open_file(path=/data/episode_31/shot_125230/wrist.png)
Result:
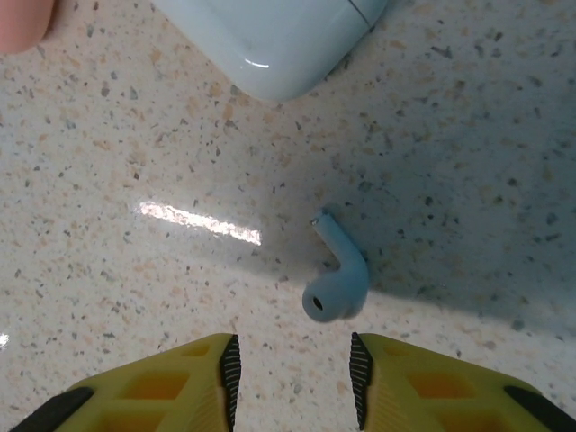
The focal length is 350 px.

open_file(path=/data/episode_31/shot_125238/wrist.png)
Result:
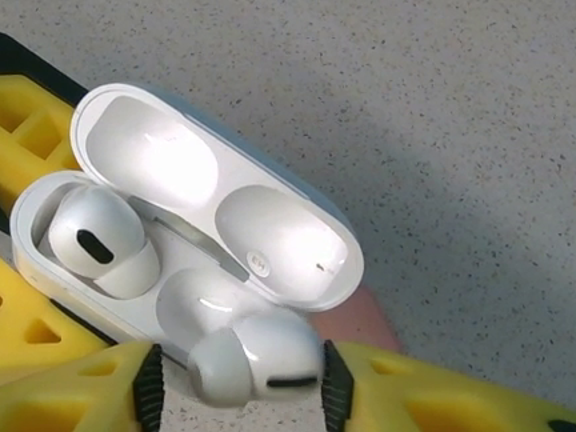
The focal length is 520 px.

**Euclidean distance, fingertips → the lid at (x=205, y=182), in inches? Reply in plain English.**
The separation between the fingertips and the lid at (x=205, y=182) measures 1.3 inches.

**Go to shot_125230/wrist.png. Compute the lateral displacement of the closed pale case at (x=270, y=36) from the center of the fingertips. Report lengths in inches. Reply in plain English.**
The arm's lateral step to align the jaws with the closed pale case at (x=270, y=36) is 0.2 inches to the left.

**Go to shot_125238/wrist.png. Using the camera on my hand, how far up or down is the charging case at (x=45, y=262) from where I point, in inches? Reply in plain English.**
The up/down offset of the charging case at (x=45, y=262) from the tool axis, in the gripper's own frame, is 0.7 inches up.

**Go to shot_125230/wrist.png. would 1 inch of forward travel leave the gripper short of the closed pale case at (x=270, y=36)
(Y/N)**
N.

